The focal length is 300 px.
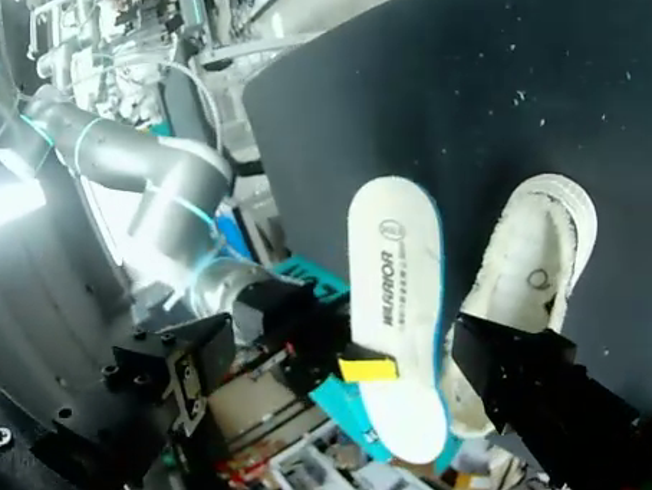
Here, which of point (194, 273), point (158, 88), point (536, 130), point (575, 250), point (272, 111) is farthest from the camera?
point (158, 88)

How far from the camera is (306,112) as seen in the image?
1.347ft

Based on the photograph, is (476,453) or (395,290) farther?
(476,453)

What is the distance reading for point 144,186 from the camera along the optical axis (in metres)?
0.321

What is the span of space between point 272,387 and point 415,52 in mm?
3812

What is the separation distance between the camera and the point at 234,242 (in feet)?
4.669

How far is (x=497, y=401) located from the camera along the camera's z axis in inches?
2.77

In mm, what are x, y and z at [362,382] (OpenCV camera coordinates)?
(28, 115, 232)

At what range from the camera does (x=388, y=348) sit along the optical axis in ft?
0.645

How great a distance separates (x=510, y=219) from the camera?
180 millimetres

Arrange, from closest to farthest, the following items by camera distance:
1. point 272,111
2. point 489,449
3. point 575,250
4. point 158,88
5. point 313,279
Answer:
point 575,250 < point 272,111 < point 313,279 < point 489,449 < point 158,88

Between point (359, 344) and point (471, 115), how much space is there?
201 mm

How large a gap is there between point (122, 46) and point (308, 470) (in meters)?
4.570

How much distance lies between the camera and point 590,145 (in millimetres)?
138

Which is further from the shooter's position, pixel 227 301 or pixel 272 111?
pixel 272 111

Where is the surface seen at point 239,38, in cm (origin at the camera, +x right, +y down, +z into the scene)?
(-72.7, -161.3, 193.0)

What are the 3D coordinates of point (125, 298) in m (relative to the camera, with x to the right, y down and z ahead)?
(-3.500, 1.004, 4.420)

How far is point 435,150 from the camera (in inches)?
10.26

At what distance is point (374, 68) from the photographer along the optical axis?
267 millimetres

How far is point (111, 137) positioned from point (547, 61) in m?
0.466

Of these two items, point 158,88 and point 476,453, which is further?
point 158,88

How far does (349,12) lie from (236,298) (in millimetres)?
1311

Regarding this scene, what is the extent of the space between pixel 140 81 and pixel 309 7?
3601 millimetres
